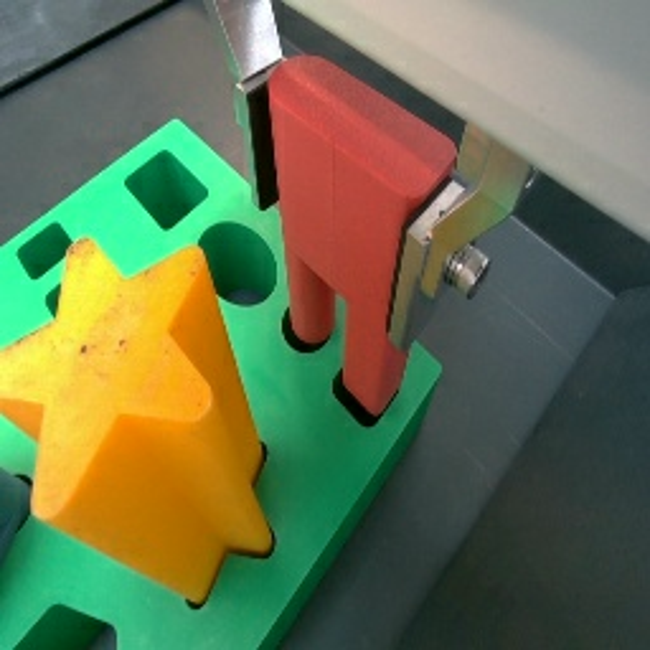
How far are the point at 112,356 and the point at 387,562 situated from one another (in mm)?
169

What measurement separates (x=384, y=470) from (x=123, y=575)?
0.12 meters

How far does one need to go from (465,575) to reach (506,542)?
0.02 metres

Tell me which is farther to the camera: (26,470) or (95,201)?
(95,201)

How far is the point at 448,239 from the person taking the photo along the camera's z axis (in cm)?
10.3

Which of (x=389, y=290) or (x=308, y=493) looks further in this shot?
(x=308, y=493)

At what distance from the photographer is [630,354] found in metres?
0.22

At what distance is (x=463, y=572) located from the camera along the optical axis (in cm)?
19.0

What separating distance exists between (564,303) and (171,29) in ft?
1.44

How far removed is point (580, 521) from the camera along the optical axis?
17.3 cm

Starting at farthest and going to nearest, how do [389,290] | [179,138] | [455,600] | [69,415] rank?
[179,138], [455,600], [389,290], [69,415]

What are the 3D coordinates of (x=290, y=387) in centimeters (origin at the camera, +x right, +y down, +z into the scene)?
(-1.3, 2.3, 19.4)

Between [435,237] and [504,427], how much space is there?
0.546 ft

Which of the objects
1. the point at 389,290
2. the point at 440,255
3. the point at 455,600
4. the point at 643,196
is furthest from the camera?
the point at 455,600

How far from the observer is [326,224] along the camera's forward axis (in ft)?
0.45

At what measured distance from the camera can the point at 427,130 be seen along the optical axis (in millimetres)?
113

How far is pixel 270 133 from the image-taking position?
0.15 metres

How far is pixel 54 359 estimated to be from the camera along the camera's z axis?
0.284 ft

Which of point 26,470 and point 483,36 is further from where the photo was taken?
point 26,470

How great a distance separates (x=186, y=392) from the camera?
8.2 cm

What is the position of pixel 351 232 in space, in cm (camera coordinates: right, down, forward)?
(1.1, -2.2, 12.7)

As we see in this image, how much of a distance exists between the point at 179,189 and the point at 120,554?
9.25 inches

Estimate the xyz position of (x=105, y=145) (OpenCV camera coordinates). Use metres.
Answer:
(-0.191, -0.121, 0.354)
